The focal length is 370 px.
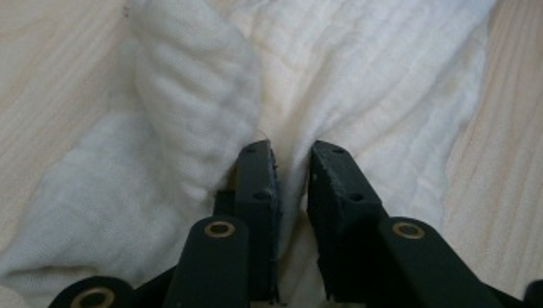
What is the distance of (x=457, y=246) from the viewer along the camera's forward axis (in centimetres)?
12.4

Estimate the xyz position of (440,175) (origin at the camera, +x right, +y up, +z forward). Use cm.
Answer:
(5.2, -0.6, 11.4)

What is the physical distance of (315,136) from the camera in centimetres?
9.9

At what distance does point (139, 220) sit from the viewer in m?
0.091

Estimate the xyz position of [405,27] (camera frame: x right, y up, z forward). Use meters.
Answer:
(0.043, 0.041, 0.119)

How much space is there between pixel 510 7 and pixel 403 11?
0.086 m

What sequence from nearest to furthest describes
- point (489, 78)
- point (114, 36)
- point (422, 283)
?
point (422, 283) → point (114, 36) → point (489, 78)

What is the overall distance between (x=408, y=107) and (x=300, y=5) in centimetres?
4.6

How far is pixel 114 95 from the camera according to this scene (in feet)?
0.374

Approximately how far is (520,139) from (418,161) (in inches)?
2.58

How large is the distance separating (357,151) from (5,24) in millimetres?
125

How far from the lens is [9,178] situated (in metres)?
0.105

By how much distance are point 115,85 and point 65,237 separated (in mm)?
54

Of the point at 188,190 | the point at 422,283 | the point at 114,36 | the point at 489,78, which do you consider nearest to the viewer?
the point at 422,283

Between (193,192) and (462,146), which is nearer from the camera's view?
(193,192)

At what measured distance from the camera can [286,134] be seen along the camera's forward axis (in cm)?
10.1

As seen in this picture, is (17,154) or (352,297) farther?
(17,154)

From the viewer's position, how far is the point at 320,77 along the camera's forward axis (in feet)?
0.339

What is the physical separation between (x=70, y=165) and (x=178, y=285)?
0.180 feet

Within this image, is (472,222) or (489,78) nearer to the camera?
(472,222)

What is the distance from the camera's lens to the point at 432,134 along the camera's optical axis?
0.380 feet

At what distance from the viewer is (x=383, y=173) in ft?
0.333

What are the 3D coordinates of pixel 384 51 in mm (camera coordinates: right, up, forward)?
(34, 31, 112)
